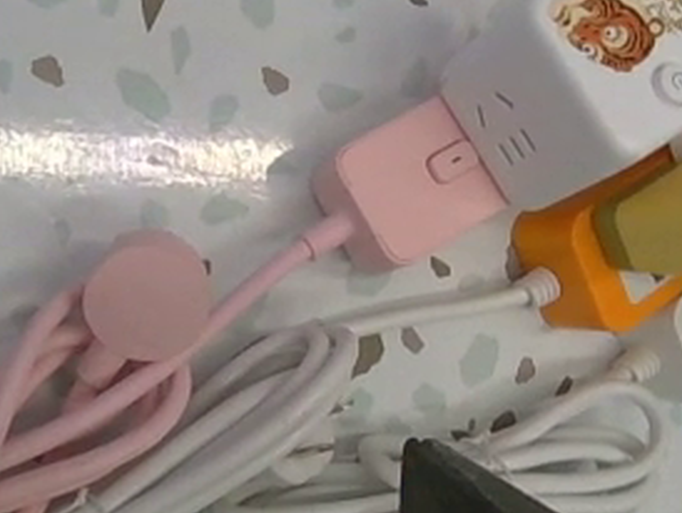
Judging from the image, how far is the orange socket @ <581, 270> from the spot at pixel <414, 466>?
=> 23.3 cm
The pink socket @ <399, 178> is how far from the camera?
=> 32.4 cm
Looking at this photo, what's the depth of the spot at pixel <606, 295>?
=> 36.6 cm
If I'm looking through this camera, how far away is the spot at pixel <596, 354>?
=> 40.7 cm
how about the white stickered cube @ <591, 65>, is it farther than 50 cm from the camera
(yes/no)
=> No
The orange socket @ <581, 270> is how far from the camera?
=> 36.2 cm
